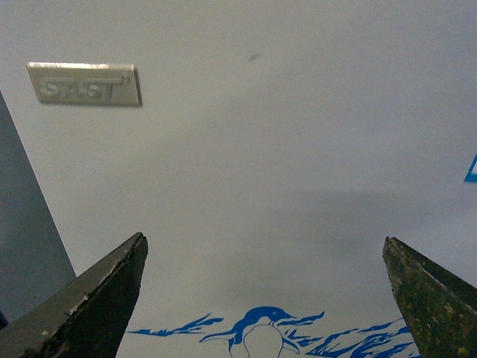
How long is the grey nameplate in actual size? 2.8 in
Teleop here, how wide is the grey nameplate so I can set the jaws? 1.0 in
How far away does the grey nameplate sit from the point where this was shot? 7.4 in
